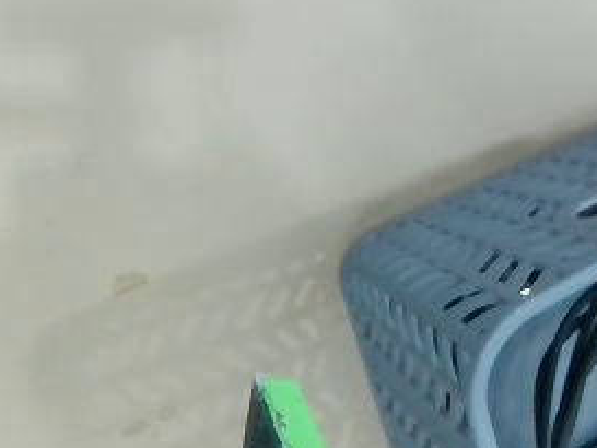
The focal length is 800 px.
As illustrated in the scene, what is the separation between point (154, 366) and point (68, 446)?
4.7 cm

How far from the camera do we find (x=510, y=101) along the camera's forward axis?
277 millimetres

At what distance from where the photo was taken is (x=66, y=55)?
26.8cm

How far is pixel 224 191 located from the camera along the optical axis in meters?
0.29

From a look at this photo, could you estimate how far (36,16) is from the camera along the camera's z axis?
262mm

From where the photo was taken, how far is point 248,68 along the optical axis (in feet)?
0.94

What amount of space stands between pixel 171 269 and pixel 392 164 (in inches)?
3.59

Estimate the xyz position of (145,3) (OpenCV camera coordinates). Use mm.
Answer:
(-55, -79, 275)

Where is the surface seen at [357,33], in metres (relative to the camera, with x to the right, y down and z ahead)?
(0.022, -0.068, 0.280)

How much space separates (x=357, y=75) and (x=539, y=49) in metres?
0.07

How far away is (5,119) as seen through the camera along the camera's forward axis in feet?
0.87

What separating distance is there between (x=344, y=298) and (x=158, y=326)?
0.07m

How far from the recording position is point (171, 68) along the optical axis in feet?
0.93

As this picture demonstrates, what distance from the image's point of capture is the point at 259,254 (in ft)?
0.98

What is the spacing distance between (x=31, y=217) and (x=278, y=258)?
3.62 inches

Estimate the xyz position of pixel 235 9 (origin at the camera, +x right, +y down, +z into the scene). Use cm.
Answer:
(-2.3, -7.8, 28.4)

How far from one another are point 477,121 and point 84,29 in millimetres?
144

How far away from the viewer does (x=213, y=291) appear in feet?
0.99
